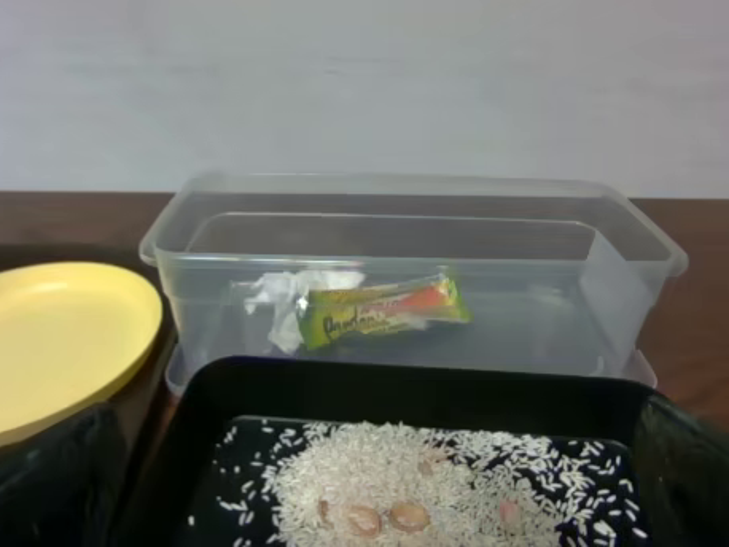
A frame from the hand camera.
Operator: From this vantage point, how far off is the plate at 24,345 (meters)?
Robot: 0.364 m
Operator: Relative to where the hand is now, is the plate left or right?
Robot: Left
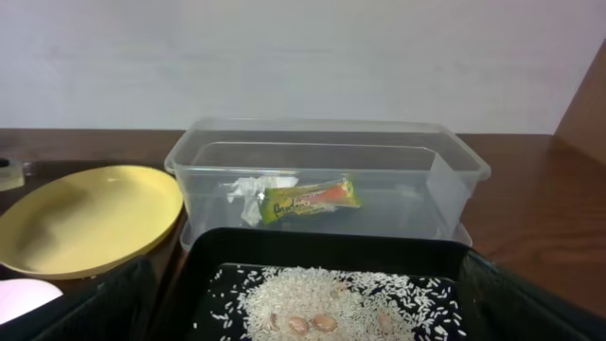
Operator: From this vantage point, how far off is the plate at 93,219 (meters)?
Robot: 0.368 m
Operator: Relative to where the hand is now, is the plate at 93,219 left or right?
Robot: Left
